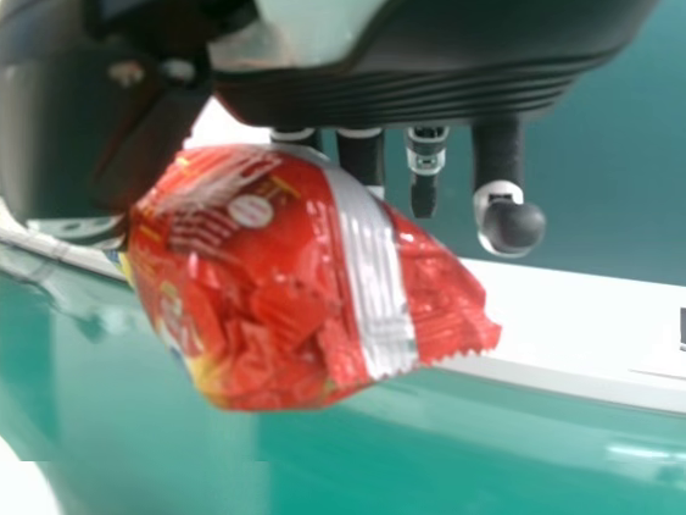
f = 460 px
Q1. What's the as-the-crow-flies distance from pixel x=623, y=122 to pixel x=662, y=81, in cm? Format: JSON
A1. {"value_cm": 5.8}

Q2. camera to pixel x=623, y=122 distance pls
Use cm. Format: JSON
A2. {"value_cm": 38.2}

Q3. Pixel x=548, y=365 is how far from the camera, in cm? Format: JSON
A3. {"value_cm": 34.4}

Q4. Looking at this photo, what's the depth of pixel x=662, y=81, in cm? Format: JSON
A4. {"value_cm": 35.4}

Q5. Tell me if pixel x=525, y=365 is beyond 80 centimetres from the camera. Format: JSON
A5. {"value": false}

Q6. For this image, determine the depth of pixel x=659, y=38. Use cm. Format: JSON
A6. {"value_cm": 34.7}

